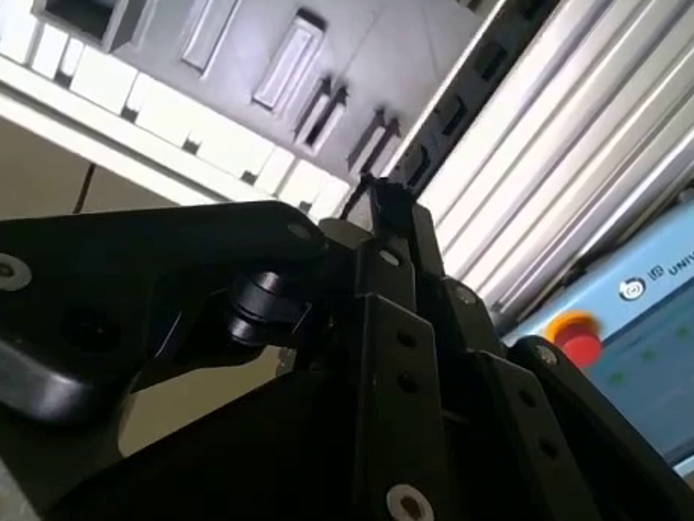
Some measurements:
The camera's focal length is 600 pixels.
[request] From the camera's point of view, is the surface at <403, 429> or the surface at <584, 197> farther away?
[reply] the surface at <584, 197>
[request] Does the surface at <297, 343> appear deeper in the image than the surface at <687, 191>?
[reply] no
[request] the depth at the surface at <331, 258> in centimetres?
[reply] about 11.3 cm
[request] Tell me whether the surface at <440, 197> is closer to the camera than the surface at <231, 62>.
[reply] no
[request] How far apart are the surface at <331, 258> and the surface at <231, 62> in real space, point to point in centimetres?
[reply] about 25.2 cm
